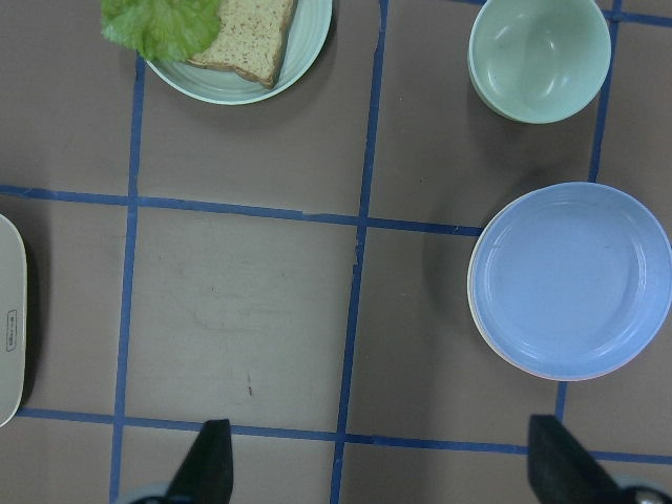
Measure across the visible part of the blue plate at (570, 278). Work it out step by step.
Real span ≈ 20.3 cm
Opposite edges: (570, 183), (570, 379)
Span in pixels = 379 - 183 = 196 px
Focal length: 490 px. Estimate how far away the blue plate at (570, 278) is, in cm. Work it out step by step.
Distance = focal length * real span / span in pixels = 490 * 20.3 / 196 = 50.8 cm
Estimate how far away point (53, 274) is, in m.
0.512
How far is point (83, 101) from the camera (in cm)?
49.8
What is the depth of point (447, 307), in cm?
52.8
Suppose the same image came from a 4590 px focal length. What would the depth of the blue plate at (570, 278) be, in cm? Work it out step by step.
Distance = focal length * real span / span in pixels = 4590 * 20.3 / 196 = 475.4 cm
